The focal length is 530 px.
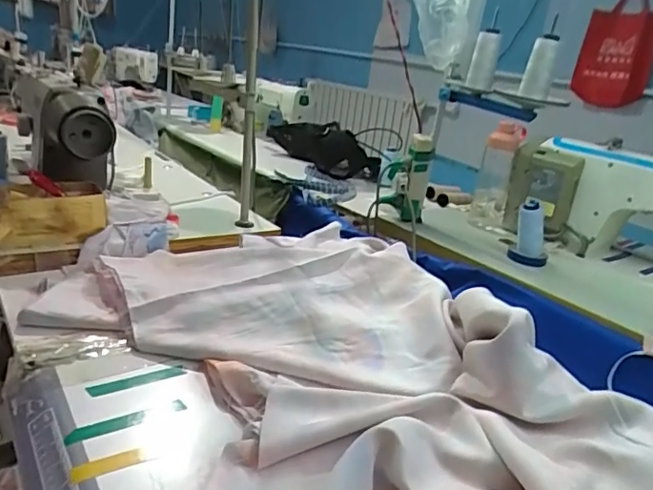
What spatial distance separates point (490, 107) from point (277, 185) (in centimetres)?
75.9

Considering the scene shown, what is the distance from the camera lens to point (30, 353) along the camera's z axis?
587 millimetres

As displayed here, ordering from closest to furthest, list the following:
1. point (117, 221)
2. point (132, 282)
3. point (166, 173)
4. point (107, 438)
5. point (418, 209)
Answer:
point (107, 438)
point (132, 282)
point (117, 221)
point (418, 209)
point (166, 173)

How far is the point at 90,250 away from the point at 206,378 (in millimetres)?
387

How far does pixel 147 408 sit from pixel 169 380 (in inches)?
2.12

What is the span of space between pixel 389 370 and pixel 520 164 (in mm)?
770

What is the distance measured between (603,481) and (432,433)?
0.16 metres

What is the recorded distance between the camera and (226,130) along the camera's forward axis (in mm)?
2367

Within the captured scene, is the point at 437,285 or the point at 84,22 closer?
the point at 437,285

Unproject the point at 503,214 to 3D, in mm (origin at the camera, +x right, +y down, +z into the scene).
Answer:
(437, -74, 1315)

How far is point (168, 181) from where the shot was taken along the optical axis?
1409mm

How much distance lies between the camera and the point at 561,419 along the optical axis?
548mm

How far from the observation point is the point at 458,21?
1.01 meters

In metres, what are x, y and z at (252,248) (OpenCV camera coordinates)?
(-0.114, 0.005, 0.821)

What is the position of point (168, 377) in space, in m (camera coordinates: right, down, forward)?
(-0.175, 0.146, 0.588)

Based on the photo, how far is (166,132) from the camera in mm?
2193

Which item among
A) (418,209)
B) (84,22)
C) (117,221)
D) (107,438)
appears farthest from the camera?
(84,22)

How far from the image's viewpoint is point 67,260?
0.83 m

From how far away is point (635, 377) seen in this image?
795mm

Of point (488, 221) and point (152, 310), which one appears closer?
point (152, 310)

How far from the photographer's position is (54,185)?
84.8 centimetres

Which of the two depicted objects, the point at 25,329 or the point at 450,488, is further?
the point at 25,329

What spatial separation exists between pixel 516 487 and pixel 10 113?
1.90 meters
